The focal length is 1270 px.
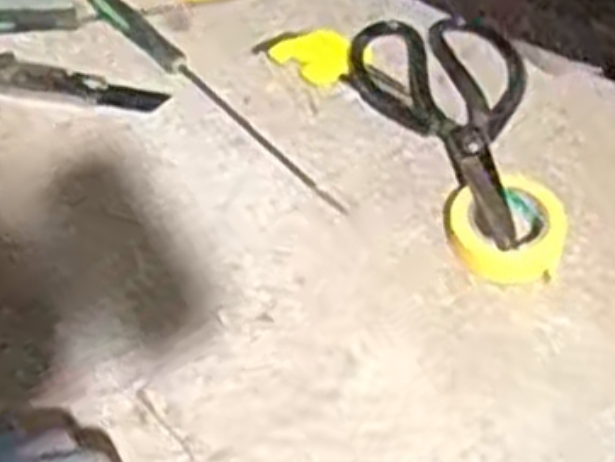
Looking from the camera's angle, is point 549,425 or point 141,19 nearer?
point 549,425

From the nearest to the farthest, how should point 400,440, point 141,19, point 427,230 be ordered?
point 400,440, point 427,230, point 141,19

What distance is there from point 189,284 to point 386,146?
0.148 m

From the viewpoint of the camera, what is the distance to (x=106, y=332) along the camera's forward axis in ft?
2.201

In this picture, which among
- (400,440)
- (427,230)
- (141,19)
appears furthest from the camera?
(141,19)

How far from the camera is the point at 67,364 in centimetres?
66.2

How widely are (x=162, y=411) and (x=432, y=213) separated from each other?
0.188 m

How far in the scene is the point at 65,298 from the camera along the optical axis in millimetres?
693

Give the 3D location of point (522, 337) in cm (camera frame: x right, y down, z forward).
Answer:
(11.2, 5.5, 66.8)

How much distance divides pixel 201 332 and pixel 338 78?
19.7cm

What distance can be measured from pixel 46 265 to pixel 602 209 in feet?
1.021

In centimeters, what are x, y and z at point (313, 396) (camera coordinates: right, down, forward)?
(0.3, 8.3, 64.8)

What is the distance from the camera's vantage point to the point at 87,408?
2.106ft

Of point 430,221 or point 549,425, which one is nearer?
point 549,425

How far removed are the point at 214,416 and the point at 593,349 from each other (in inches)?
7.78

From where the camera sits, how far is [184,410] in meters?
0.643

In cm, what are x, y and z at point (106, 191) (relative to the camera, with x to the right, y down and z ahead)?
(-11.5, -2.3, 72.3)

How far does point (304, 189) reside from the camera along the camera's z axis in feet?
2.403

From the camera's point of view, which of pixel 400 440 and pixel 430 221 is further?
pixel 430 221

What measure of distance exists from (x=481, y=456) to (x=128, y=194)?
0.800 ft

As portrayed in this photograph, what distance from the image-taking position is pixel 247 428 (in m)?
0.637

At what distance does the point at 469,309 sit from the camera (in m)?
0.680

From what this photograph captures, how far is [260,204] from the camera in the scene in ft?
2.372
